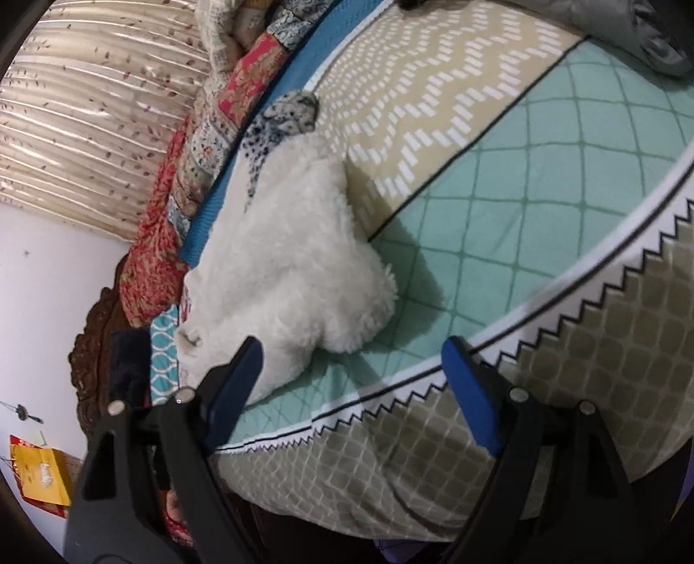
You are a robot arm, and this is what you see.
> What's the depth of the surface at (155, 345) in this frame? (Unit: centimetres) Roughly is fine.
86 centimetres
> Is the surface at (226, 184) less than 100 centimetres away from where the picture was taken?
yep
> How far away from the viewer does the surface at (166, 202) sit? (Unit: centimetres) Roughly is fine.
98 centimetres
